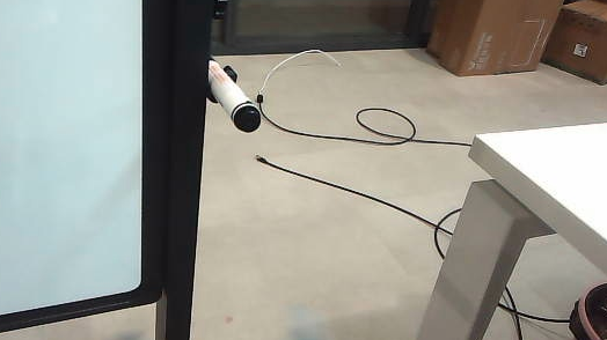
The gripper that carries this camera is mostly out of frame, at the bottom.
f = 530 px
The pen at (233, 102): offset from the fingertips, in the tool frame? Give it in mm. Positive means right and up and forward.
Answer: -13, -53, 189
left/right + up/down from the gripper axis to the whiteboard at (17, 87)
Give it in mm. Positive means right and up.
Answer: -130, -47
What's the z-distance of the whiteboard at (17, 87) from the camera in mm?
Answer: 287
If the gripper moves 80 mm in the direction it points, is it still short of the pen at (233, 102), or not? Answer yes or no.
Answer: Yes.
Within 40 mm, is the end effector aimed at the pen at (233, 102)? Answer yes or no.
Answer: No.
